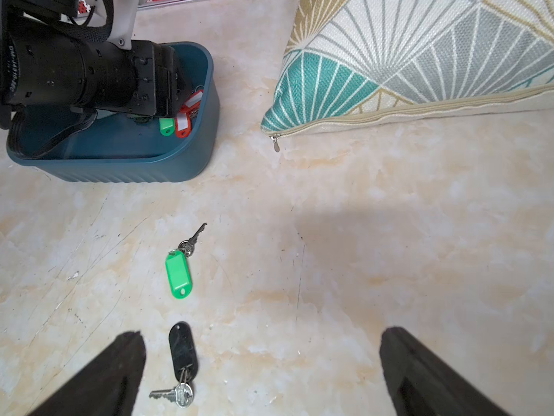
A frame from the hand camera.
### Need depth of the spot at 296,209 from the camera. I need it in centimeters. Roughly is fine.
about 28 cm

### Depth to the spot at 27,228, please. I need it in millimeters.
about 310 mm

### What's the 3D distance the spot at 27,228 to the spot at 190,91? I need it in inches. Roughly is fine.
about 11 in

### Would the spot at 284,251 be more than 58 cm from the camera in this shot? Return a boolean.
false

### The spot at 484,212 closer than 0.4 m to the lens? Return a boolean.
true

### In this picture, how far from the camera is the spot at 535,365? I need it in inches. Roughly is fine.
about 8 in

